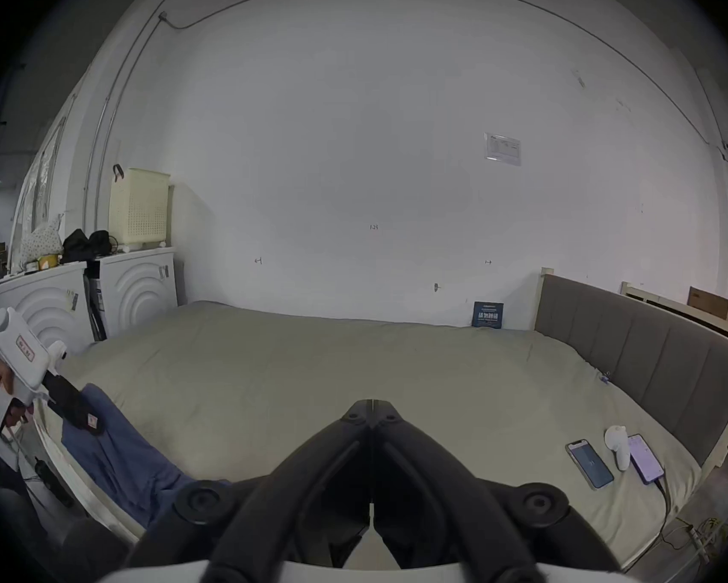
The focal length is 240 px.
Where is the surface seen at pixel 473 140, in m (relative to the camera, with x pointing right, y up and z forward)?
(0.567, 0.801, 1.038)

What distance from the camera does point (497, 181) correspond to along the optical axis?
3.506 feet

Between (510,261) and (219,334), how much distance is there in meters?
1.44

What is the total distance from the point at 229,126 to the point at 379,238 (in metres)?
1.19

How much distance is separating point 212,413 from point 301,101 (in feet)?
4.87

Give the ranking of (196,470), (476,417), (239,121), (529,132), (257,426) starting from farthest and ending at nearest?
1. (239,121)
2. (529,132)
3. (476,417)
4. (257,426)
5. (196,470)

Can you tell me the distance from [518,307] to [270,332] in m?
1.27

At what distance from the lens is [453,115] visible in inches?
40.09

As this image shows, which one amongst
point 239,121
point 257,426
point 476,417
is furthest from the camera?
point 239,121

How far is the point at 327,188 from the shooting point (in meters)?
1.17

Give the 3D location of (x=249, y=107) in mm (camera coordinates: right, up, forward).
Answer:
(-712, 1119, 1100)

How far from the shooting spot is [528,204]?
1070 mm

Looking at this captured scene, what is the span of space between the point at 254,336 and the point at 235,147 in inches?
44.18

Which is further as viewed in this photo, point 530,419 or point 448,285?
point 448,285

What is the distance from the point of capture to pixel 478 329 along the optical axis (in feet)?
3.71

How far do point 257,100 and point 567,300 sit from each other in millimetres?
1979

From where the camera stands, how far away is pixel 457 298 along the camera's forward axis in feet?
3.98

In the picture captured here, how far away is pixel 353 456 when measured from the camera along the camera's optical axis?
7.0cm

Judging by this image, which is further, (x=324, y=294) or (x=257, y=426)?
(x=324, y=294)

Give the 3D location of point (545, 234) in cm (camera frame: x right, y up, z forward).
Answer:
(100.7, 32.7, 108.7)

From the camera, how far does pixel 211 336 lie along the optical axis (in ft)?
2.79

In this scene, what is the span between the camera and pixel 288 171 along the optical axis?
1.17 meters

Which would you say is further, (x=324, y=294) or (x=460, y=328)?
(x=324, y=294)
